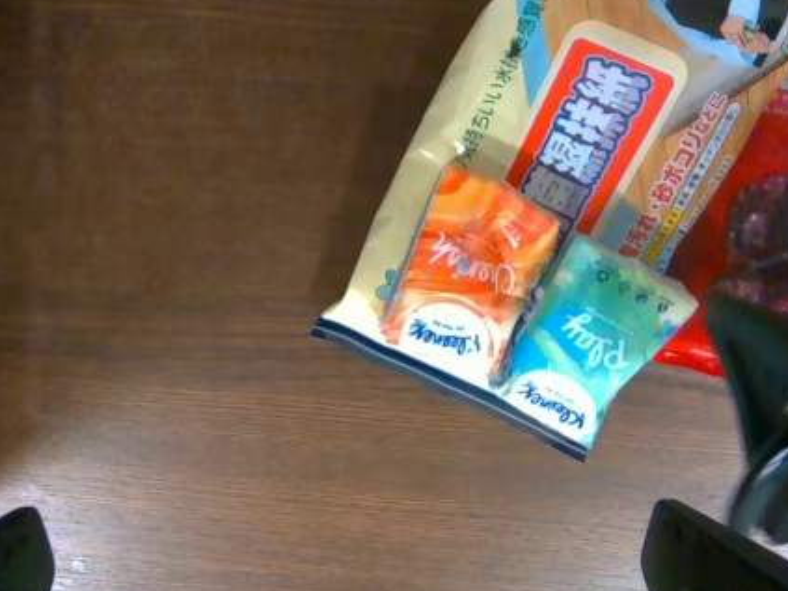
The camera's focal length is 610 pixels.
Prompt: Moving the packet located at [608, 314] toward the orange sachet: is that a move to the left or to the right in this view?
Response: left

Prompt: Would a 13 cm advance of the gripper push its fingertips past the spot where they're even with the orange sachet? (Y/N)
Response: N

